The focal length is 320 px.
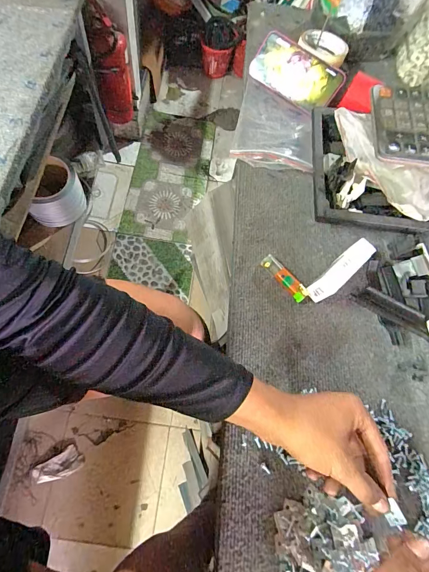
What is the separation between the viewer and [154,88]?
2069mm

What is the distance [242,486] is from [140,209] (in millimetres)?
1443

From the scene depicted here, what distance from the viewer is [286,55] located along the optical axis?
0.54m

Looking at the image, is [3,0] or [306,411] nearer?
[306,411]

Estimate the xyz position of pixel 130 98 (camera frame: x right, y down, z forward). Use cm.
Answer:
(-38.7, -86.1, 136.5)

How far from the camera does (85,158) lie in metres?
1.47

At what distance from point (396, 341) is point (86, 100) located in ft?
4.95

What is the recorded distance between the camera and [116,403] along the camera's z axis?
1.35m

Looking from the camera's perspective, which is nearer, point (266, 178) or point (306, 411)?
point (306, 411)

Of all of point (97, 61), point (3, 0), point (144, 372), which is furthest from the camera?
point (97, 61)

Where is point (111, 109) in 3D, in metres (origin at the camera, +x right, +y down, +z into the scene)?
(-0.488, -0.840, 1.418)

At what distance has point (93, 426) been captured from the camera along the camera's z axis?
1323mm

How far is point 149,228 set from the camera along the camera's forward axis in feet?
5.27

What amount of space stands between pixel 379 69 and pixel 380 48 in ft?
0.17

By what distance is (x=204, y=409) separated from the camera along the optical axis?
320 millimetres

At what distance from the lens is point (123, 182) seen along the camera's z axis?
5.498 ft

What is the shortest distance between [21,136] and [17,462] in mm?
1202

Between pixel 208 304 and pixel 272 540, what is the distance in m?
0.71

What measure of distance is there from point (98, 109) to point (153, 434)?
145.6cm

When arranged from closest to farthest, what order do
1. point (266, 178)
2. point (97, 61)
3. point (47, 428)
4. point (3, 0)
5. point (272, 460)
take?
point (272, 460)
point (266, 178)
point (3, 0)
point (97, 61)
point (47, 428)

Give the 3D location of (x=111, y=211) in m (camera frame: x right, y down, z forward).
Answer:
(-0.529, -0.385, 1.576)

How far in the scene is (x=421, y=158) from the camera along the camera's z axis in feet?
1.38

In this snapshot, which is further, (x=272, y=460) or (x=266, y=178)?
(x=266, y=178)
